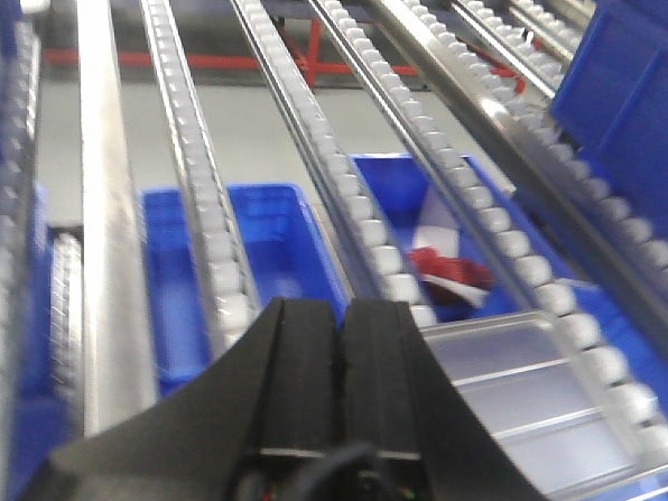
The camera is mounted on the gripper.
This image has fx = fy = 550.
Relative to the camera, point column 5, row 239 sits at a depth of 44.0 cm.
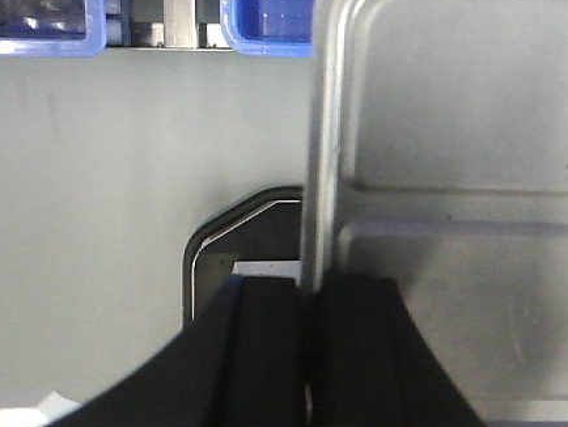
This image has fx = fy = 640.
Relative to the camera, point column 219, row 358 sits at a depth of 9.2 cm.
